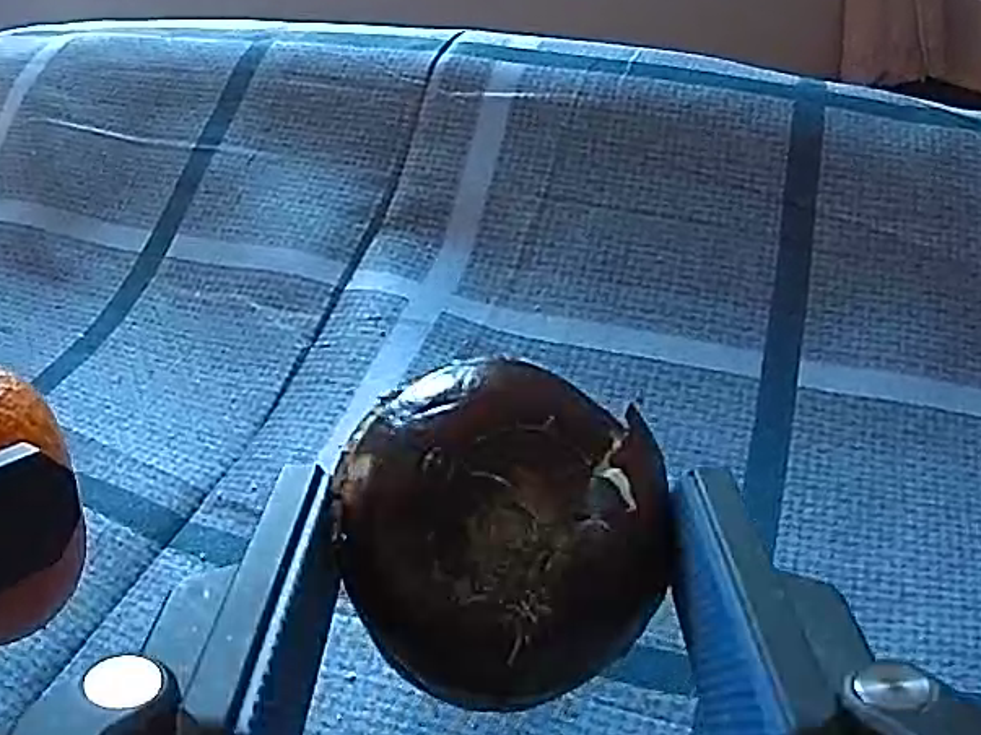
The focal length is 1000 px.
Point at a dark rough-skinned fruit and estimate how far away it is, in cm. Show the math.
Pixel: (503, 555)
Opposite edges: (342, 569), (669, 495)
Size in the image = √((669 − 342)² + (569 − 495)²) = 335 px
Real size ≈ 3.9 cm
Depth = focal length × real size ÷ size in the image = 1000 × 3.9 ÷ 335 = 11.6 cm
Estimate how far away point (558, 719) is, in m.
0.179
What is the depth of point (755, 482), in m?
0.238
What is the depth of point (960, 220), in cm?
28.2
